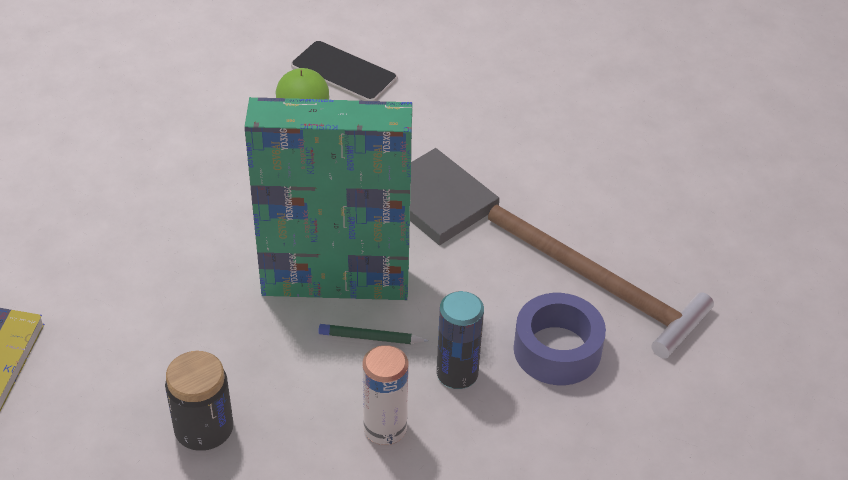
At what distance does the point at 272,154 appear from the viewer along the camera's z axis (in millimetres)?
1562

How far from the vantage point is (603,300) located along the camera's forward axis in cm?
176.0

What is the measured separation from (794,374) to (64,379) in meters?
0.923

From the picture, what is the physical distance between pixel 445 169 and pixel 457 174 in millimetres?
20

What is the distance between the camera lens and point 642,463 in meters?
1.585

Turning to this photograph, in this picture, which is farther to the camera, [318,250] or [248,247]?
[248,247]

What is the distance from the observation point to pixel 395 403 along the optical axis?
5.028 ft

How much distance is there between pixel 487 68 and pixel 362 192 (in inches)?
21.78

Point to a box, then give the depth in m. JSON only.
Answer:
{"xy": [446, 197], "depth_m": 1.854}

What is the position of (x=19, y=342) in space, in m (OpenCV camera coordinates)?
(-0.510, 0.129, 1.664)

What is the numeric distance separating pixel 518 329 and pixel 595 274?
164mm

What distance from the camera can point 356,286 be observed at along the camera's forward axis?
1.733 metres

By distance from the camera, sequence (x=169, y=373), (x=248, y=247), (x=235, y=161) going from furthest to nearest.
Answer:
(x=235, y=161) > (x=248, y=247) > (x=169, y=373)

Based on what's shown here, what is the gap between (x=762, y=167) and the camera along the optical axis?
1944 millimetres

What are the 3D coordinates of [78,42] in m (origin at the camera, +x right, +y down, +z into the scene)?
(-0.551, -0.315, 2.105)

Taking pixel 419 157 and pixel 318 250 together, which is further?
pixel 419 157

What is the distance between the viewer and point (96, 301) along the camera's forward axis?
1.738m

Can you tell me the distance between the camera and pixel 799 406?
1.648m

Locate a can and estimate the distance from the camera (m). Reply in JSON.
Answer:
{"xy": [385, 394], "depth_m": 1.515}
